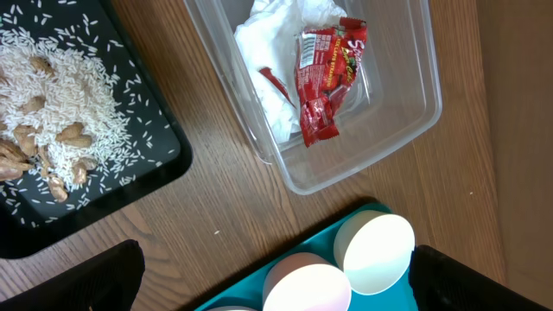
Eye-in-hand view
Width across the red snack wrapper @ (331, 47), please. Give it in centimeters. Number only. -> 6.0
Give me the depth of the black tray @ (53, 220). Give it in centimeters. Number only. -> 27.5
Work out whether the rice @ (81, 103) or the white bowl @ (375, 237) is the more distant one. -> white bowl
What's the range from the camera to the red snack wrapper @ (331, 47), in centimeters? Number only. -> 27.2
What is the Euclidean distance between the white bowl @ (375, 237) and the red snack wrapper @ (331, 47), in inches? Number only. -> 9.7
